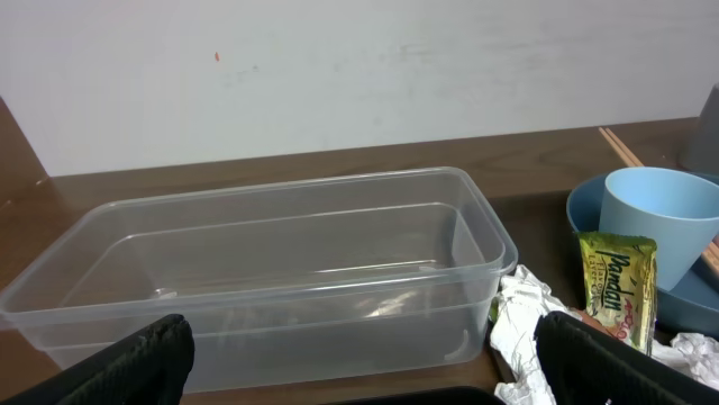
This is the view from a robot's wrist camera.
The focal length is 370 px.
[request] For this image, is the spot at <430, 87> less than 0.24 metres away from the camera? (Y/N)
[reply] N
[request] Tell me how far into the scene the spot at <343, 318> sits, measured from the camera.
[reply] Roughly 0.222 metres
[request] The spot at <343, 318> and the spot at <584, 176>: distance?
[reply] Roughly 0.400 metres
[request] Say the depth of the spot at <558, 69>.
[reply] Roughly 0.548 metres
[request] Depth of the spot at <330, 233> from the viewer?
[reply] Roughly 0.335 metres
